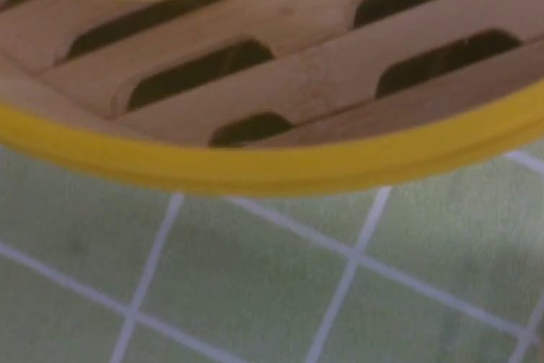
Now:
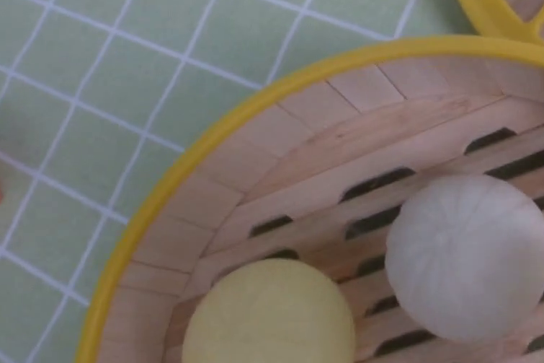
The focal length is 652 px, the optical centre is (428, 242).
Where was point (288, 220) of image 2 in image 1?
out of view
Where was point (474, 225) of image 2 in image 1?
out of view
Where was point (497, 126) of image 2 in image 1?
out of view
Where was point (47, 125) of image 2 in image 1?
out of view
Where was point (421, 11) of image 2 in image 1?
out of view
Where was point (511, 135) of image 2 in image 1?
out of view
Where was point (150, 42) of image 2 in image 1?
out of view
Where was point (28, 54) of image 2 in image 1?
out of view
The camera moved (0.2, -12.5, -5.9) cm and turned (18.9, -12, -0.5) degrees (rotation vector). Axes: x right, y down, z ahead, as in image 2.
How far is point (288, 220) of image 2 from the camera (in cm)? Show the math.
Match in image 1: out of view, so can't triangulate
Depth by eye ≈ 25.5 cm
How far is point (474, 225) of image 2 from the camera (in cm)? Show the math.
Match in image 1: out of view, so can't triangulate
Depth by eye ≈ 19.2 cm
